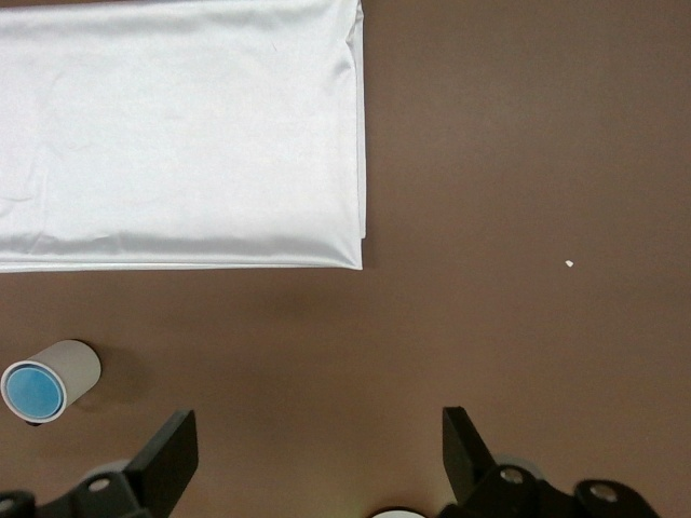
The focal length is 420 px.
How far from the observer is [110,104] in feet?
1.830

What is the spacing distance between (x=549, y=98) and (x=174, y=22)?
48.5 centimetres

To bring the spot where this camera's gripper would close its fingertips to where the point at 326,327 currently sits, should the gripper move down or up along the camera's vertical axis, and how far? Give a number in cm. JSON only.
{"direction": "down", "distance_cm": 3.8}

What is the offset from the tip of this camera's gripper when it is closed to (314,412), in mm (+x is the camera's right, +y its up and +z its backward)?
(-40, -174, -478)

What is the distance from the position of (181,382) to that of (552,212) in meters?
0.595

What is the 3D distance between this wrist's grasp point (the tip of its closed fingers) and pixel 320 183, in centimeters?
42.7

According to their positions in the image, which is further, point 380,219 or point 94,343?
point 94,343

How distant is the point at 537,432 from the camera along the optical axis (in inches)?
24.42

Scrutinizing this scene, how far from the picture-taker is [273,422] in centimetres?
65.1

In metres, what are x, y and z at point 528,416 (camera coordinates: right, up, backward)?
(0.268, -0.231, -0.616)

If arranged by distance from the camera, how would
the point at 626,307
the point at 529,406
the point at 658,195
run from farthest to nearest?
the point at 529,406
the point at 626,307
the point at 658,195

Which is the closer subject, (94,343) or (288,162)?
(288,162)

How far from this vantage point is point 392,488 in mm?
660

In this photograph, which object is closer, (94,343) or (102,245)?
(102,245)

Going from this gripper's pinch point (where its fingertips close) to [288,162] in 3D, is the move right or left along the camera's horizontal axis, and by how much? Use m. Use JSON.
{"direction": "left", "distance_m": 0.068}

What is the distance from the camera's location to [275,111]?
1.787 ft

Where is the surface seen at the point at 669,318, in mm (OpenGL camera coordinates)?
(443, -80, -568)

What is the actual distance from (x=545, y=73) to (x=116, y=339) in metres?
0.712

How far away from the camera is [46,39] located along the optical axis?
547mm

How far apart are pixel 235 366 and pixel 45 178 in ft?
1.251

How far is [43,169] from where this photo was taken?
58.3cm

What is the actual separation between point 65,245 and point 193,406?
308 mm

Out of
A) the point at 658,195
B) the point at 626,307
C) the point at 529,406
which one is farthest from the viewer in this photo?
the point at 529,406

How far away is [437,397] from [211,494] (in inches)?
16.27

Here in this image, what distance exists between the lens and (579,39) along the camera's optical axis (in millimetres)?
504

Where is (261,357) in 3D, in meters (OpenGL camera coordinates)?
(-0.129, -0.146, -0.628)

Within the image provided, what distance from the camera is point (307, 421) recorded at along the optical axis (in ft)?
2.119
